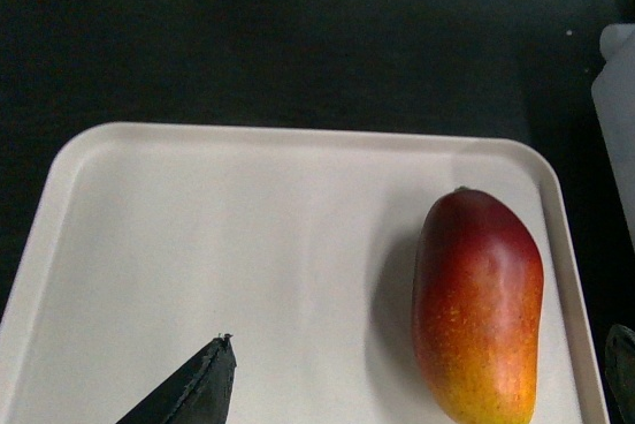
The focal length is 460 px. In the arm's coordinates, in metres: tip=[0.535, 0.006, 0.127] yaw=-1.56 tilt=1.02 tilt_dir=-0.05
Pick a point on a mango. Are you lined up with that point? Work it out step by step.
Mango: pixel (479, 275)
Going straight down, the gripper lands at: (366, 420)
Offset right in the picture ≈ 0.047 m
Offset up in the picture ≈ 0.054 m
Picture right, in the arm's axes = (cos(yaw), sin(yaw)) = (cos(-1.56), sin(-1.56)) = (0.011, -1.000)
Picture up, in the arm's axes = (-sin(yaw), cos(yaw)) = (1.000, 0.011)
Move = offset right · picture right + offset up · picture up = 0.047 · (0.011, -1.000) + 0.054 · (1.000, 0.011) = (0.055, -0.046) m
New position = tip + move = (0.535, 0.006) + (0.055, -0.046) = (0.590, -0.040) m
Length of the move = √(0.055² + (-0.046)²) = 0.072 m
Lined up (within 0.02 m)? 0.072 ≥ 0.02, so no
